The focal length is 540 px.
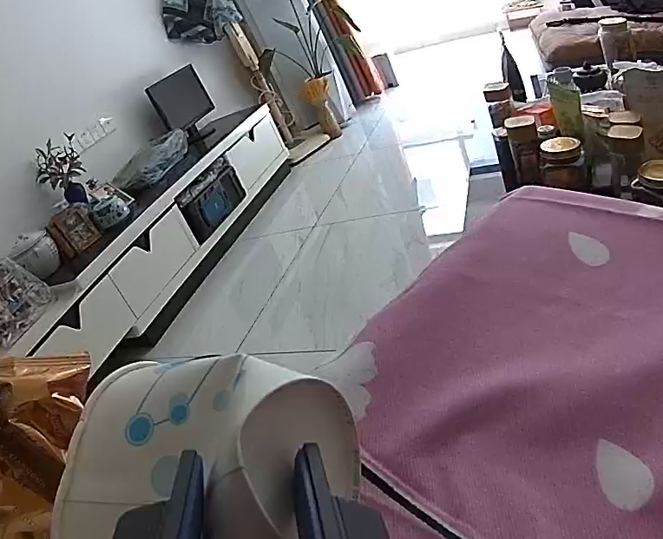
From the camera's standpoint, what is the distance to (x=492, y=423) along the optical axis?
225 mm

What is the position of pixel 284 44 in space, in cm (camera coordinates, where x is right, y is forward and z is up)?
(-24.1, 300.3, 135.8)

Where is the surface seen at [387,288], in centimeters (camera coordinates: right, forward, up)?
(17.4, 165.3, -5.7)

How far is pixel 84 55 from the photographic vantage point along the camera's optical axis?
6.884 feet

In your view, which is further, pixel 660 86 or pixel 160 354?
pixel 160 354

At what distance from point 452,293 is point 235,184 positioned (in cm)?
215.2

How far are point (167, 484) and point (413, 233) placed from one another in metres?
1.811

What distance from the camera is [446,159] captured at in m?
2.343

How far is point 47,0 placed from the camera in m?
1.922

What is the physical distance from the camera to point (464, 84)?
320.8 cm

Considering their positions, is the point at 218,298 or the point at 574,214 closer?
the point at 574,214

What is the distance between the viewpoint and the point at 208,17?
2.705 m

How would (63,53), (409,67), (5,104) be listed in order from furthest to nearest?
(409,67) > (63,53) > (5,104)

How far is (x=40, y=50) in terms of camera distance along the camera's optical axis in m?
1.875

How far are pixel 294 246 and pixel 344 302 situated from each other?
51.8 cm

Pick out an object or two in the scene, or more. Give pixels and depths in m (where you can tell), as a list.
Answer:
- wrapper (16, 456)
- squashed white paper cup (146, 430): 0.126 m

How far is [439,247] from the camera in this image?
5.703ft

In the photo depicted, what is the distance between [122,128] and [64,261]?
2.713 feet
